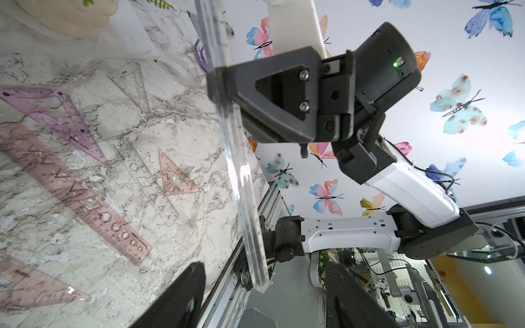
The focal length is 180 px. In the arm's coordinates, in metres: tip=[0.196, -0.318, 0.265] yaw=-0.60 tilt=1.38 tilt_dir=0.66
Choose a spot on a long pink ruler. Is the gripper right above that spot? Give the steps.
Long pink ruler: at (77, 196)
Going straight down, the gripper lands at: (63, 310)
Offset right in the image: about -0.050 m (measured parallel to the ground, though from here the point appears right of the landing spot)
Offset up in the image: about 0.104 m
Image right, in the arm's axes = (cos(yaw), sin(yaw)) = (cos(-0.60), sin(-0.60)) = (0.825, -0.565)
Image up, in the arm's axes = (-sin(yaw), cos(yaw)) = (0.565, 0.825)
Move = offset right * image right + offset up * image up = -0.050 * (0.825, -0.565) + 0.104 * (0.565, 0.825) = (0.018, 0.114) m
Target = tip + move = (0.196, -0.318) + (0.018, 0.114) = (0.214, -0.204) m
Distance to move = sqrt(0.018^2 + 0.114^2) = 0.115 m
Lined up (within 0.02 m)? 0.115 >= 0.02, so no
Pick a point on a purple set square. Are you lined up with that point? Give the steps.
Purple set square: at (56, 113)
Going straight down, the gripper lands at: (63, 310)
Offset right in the image: about -0.119 m
Offset up in the image: about 0.181 m
Image right, in the arm's axes = (cos(yaw), sin(yaw)) = (cos(-0.60), sin(-0.60)) = (0.825, -0.565)
Image up, in the arm's axes = (-sin(yaw), cos(yaw)) = (0.565, 0.825)
Move = offset right * image right + offset up * image up = -0.119 * (0.825, -0.565) + 0.181 * (0.565, 0.825) = (0.004, 0.217) m
Target = tip + move = (0.196, -0.318) + (0.004, 0.217) = (0.200, -0.101) m
Distance to move = sqrt(0.004^2 + 0.217^2) = 0.217 m
Lined up (within 0.02 m)? 0.217 >= 0.02, so no
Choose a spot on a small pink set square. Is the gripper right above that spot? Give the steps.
Small pink set square: at (173, 179)
Going straight down, the gripper lands at: (63, 310)
Offset right in the image: about 0.054 m
Offset up in the image: about 0.197 m
Image right, in the arm's axes = (cos(yaw), sin(yaw)) = (cos(-0.60), sin(-0.60)) = (0.825, -0.565)
Image up, in the arm's axes = (-sin(yaw), cos(yaw)) = (0.565, 0.825)
Move = offset right * image right + offset up * image up = 0.054 * (0.825, -0.565) + 0.197 * (0.565, 0.825) = (0.156, 0.132) m
Target = tip + move = (0.196, -0.318) + (0.156, 0.132) = (0.352, -0.186) m
Distance to move = sqrt(0.156^2 + 0.132^2) = 0.204 m
Lined up (within 0.02 m)? 0.204 >= 0.02, so no
